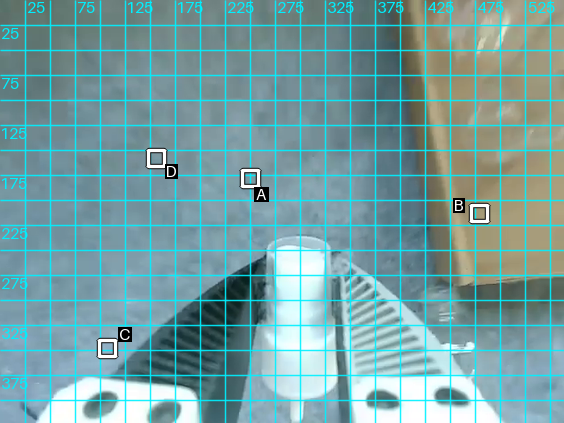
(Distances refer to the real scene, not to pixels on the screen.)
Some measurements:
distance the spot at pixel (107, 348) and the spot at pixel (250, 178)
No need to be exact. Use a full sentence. The distance of the spot at pixel (107, 348) from the spot at pixel (250, 178) is about 131 mm.
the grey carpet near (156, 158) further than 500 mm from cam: no
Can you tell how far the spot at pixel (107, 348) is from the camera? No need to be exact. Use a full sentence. The spot at pixel (107, 348) appears at a camera distance of 238 mm.
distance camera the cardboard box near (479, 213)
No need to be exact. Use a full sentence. The depth of the cardboard box near (479, 213) is 215 mm.
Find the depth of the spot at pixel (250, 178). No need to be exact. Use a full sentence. The range from the camera to the spot at pixel (250, 178) is 230 mm.
